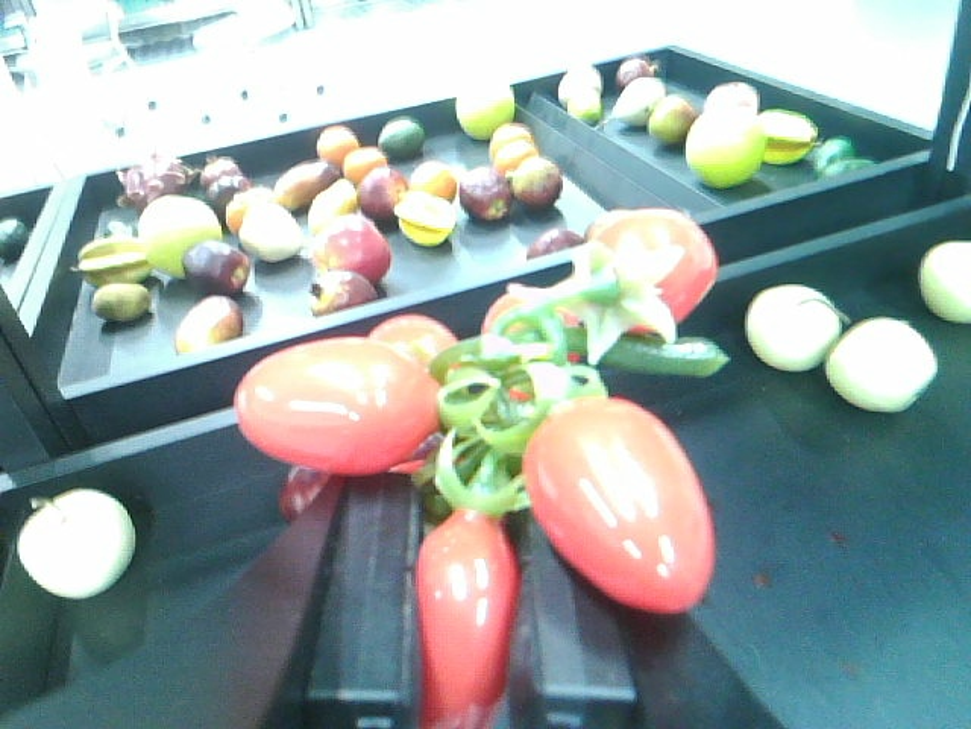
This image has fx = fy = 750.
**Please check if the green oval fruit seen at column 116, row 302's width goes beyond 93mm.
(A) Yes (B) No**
B

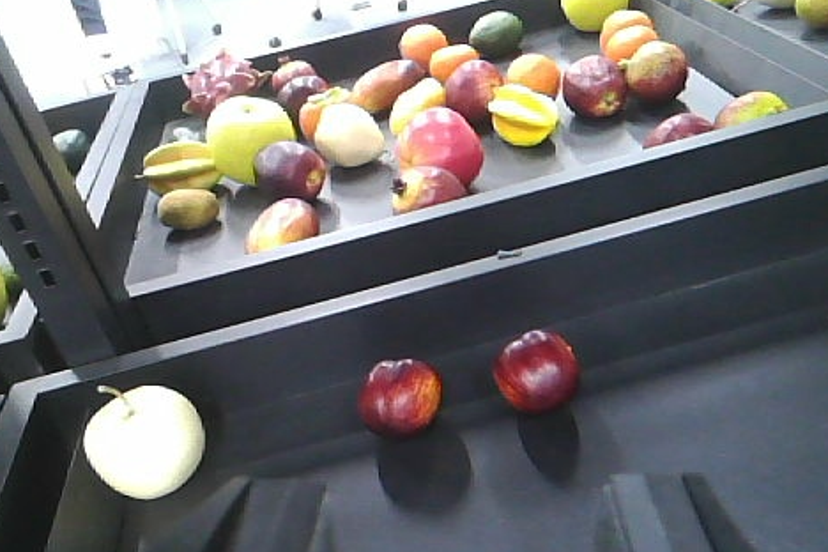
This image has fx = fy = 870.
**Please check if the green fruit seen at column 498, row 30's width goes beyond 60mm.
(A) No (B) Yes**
B

